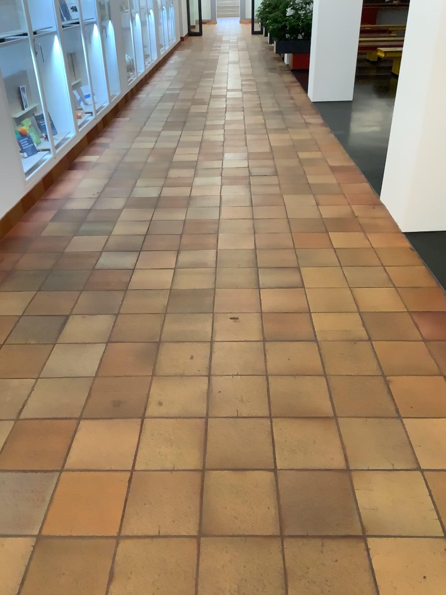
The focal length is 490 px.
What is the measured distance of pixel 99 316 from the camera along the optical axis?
2.59 meters

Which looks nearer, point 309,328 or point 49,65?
point 309,328

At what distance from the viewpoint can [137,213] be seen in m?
3.76

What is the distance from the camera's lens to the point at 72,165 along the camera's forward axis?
4.80 meters

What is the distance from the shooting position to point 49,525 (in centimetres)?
157

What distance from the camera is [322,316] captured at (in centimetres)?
253

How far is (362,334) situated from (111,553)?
147cm

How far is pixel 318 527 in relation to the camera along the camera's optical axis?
1532mm

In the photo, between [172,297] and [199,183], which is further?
[199,183]

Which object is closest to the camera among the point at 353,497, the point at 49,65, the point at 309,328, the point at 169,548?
the point at 169,548

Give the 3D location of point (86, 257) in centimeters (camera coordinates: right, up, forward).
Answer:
(-87, 21, 317)

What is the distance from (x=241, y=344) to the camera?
235 cm

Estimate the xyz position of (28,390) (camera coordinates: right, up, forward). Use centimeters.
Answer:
(-83, -42, 211)

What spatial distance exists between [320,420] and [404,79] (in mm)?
2258

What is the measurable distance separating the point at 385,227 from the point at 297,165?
148 cm

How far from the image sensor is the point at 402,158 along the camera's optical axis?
10.4ft

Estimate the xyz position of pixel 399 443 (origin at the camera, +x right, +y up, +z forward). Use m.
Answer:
(0.65, -0.56, 1.80)

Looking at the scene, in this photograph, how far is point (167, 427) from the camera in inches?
75.3

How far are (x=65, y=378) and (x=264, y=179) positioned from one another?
2.76m

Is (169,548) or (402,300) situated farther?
(402,300)

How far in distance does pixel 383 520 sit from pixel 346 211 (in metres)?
2.56

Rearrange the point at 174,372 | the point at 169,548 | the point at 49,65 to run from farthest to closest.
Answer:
1. the point at 49,65
2. the point at 174,372
3. the point at 169,548

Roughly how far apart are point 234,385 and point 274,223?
171 cm
